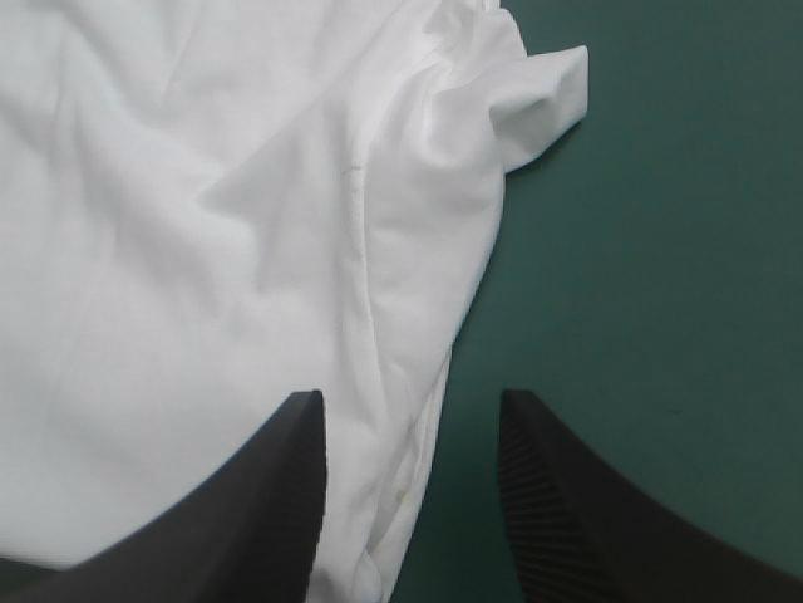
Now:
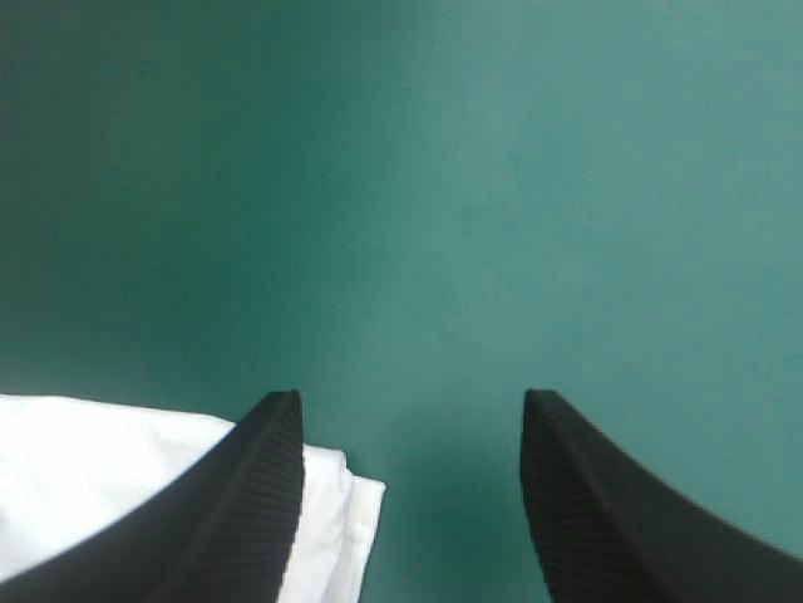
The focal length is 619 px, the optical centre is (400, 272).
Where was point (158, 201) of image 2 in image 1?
out of view
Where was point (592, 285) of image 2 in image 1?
out of view
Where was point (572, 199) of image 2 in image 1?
out of view
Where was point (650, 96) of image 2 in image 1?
out of view
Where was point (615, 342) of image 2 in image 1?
out of view
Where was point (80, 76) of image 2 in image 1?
out of view
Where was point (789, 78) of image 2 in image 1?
out of view
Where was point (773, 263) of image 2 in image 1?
out of view
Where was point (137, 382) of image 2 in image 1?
out of view
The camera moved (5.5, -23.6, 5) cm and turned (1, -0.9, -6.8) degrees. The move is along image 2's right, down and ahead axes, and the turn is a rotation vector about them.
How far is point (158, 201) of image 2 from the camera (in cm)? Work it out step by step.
In image 1: out of view, so can't triangulate
Estimated depth ~ 29.1 cm
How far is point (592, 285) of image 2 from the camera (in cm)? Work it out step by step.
In image 1: out of view, so can't triangulate
Estimated depth ~ 26.2 cm
